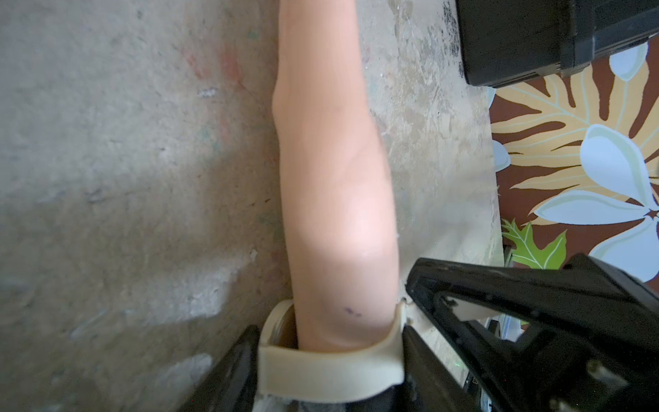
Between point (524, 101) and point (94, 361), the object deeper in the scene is point (524, 101).
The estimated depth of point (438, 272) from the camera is 114 mm.
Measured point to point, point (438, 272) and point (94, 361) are 126 mm apart.
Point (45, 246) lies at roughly 61 mm from the camera.
